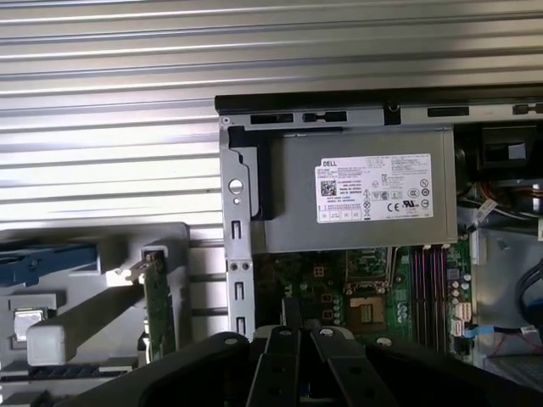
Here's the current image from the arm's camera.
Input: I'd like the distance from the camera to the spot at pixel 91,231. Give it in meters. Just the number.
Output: 0.379
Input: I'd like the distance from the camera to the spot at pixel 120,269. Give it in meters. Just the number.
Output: 0.374
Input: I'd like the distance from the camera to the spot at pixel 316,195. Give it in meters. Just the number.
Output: 0.221
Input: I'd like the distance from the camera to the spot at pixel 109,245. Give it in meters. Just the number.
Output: 0.355
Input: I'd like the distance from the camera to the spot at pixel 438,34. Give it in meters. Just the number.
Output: 0.368
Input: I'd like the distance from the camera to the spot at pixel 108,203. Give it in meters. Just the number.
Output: 0.380
